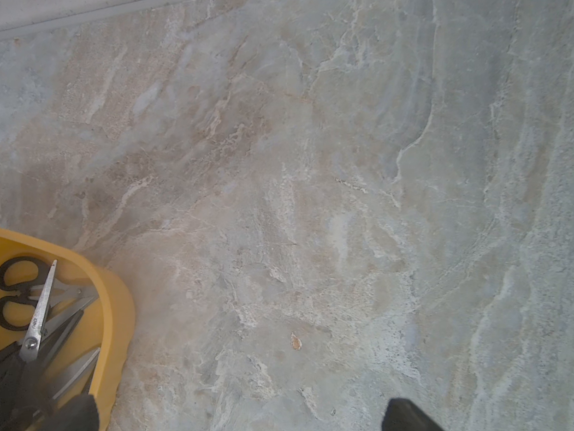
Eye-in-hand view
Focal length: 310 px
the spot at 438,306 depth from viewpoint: 25.7 centimeters.
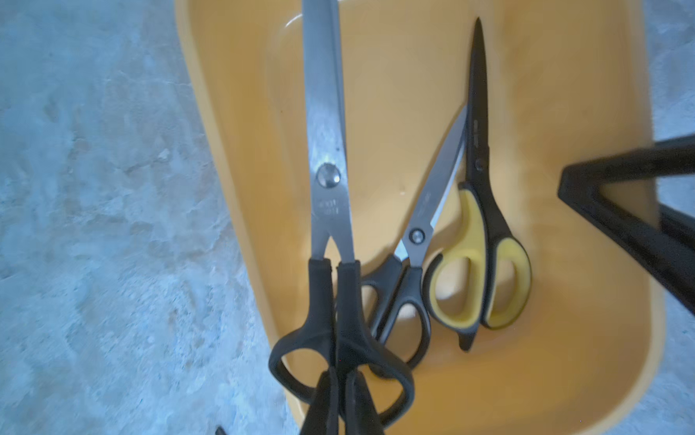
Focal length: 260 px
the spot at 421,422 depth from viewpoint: 14.2 centimeters.
